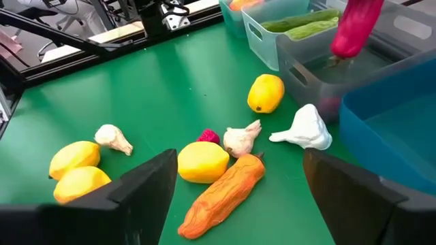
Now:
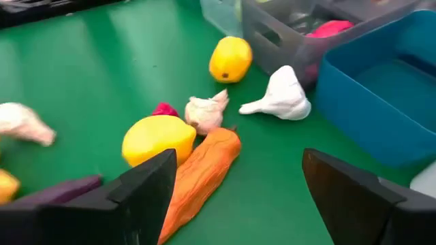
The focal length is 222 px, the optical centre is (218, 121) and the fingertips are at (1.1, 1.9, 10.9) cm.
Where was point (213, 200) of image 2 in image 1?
[239, 210]
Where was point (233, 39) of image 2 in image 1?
[267, 77]
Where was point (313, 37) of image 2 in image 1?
[330, 83]
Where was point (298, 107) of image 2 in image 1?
[317, 141]
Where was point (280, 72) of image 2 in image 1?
[303, 109]
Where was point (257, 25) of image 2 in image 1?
[288, 65]
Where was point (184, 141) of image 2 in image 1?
[219, 163]
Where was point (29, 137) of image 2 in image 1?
[117, 148]
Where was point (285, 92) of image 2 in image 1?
[306, 127]
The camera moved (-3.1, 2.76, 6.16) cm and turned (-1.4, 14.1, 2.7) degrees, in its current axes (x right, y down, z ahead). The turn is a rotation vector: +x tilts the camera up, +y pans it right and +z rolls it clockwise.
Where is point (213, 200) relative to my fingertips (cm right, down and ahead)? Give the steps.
In image 1: (239, 210)
Lens distortion: small
Without the rotation = (239, 210) rotated by (1.4, -14.1, -2.7) degrees = (188, 204)
Parallax in x = 188 - 213 = -25 px
Pixels from centre = 188 - 218 = -30 px
Depth = (focal length × move right - pixels from centre × move ahead) / parallax = (222 × (-3.1) - (-30) × 6.16) / (-25) = (-688.2 - (-184.8)) / (-25) = -503.4 / (-25) = 20.1 cm
Right of the camera = (x - centre x) × depth / focal length = (213 - 218) × 20.1 / 222 = -0.5 cm
Down from the camera = (y - centre y) × depth / focal length = (200 - 121) × 20.1 / 222 = 7.2 cm
Offset = (right, down, depth) - fingertips = (-0.5, 7.2, 20.1) - (1.1, 1.9, 10.9) = (-1.6, 5.3, 9.2) cm
Would closing now pinch that exact spot? no
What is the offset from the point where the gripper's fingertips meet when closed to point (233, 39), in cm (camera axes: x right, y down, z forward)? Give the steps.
In image 1: (267, 77)
Lens distortion: small
Without the rotation = (267, 77) rotated by (1.4, -14.1, -2.7) degrees = (210, 71)
Parallax in y = 71 - 39 = 32 px
Pixels from centre = 71 - 121 = -50 px
Depth = (focal length × move down - pixels from centre × move ahead) / parallax = (222 × 2.76 - (-50) × 6.16) / 32 = (612.72 - (-308)) / 32 = 920.72 / 32 = 28.8 cm
Right of the camera = (x - centre x) × depth / focal length = (233 - 218) × 28.8 / 222 = 1.9 cm
Down from the camera = (y - centre y) × depth / focal length = (39 - 121) × 28.8 / 222 = -10.6 cm
Offset = (right, down, depth) - fingertips = (1.9, -10.6, 28.8) - (1.1, 1.9, 10.9) = (0.8, -12.5, 17.9) cm
Would closing now pinch that exact spot? no
